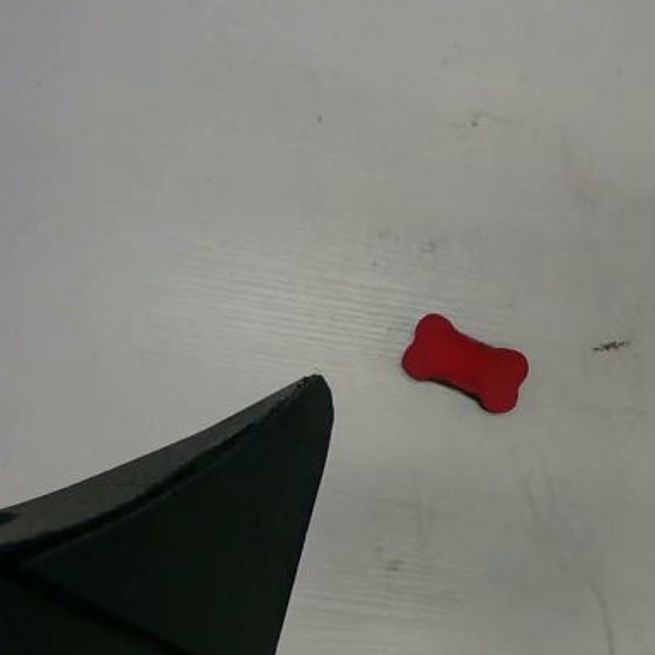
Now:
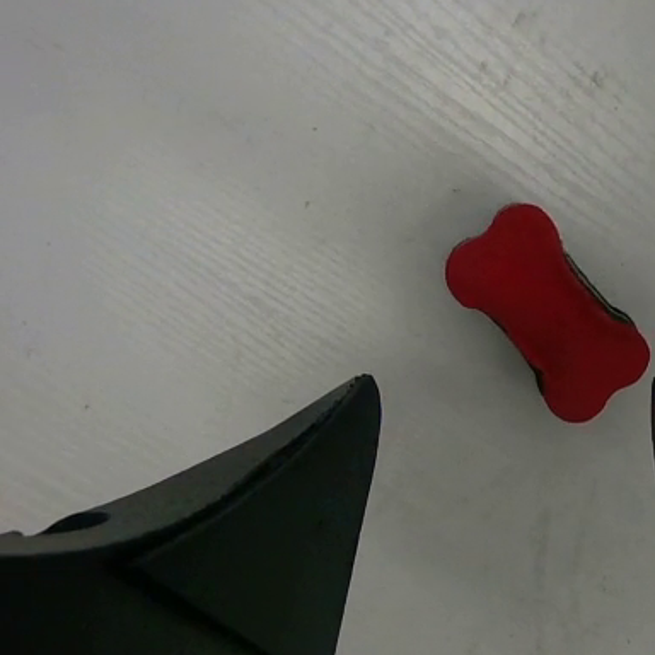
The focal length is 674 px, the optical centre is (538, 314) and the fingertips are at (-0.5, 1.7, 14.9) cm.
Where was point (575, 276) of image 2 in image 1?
[470, 339]
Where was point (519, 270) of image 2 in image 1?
[440, 347]
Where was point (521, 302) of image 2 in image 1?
[449, 363]
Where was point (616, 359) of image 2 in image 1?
[511, 369]
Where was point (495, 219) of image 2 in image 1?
[416, 330]
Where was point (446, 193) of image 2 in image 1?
[385, 332]
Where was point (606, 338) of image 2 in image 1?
[500, 361]
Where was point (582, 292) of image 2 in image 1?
[477, 345]
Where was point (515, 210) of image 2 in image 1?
[425, 320]
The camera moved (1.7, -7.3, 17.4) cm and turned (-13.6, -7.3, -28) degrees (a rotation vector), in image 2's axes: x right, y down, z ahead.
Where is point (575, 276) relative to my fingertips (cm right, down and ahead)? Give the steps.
Same point in image 1: (470, 339)
Lens distortion: small
With the camera's turn undone = (470, 339) rotated by (13.6, 7.3, 28) degrees = (588, 169)
Shift in y = 169 - 276 = -107 px
Pixels from centre = 169 - 314 = -145 px
Depth = (focal length · move down - pixels from centre · move ahead) / shift = (674 · (-7.3) - (-145) · 17.4) / (-107) = (-4920.2 - (-2523)) / (-107) = -2397.2 / (-107) = 22.4 cm
Right of the camera = (x - centre x) · depth / focal length = (575 - 538) · 22.4 / 674 = 1.2 cm
Down from the camera = (y - centre y) · depth / focal length = (276 - 314) · 22.4 / 674 = -1.3 cm
Offset = (right, down, depth) - fingertips = (1.2, -1.3, 22.4) - (-0.5, 1.7, 14.9) = (1.7, -3.0, 7.5) cm
If I closed now, would that point be between the fingertips? no
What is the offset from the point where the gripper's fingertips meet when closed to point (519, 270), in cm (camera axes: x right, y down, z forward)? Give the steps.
Same point in image 1: (440, 347)
Lens distortion: small
With the camera's turn undone = (440, 347) rotated by (13.6, 7.3, 28) degrees = (557, 162)
Shift in y = 162 - 270 = -108 px
Pixels from centre = 162 - 314 = -152 px
Depth = (focal length · move down - pixels from centre · move ahead) / shift = (674 · (-7.3) - (-152) · 17.4) / (-108) = (-4920.2 - (-2644.8)) / (-108) = -2275.4 / (-108) = 21.1 cm
Right of the camera = (x - centre x) · depth / focal length = (519 - 538) · 21.1 / 674 = -0.6 cm
Down from the camera = (y - centre y) · depth / focal length = (270 - 314) · 21.1 / 674 = -1.4 cm
Offset = (right, down, depth) - fingertips = (-0.6, -1.4, 21.1) - (-0.5, 1.7, 14.9) = (-0.1, -3.1, 6.2) cm
If I closed now, would that point be between the fingertips? no
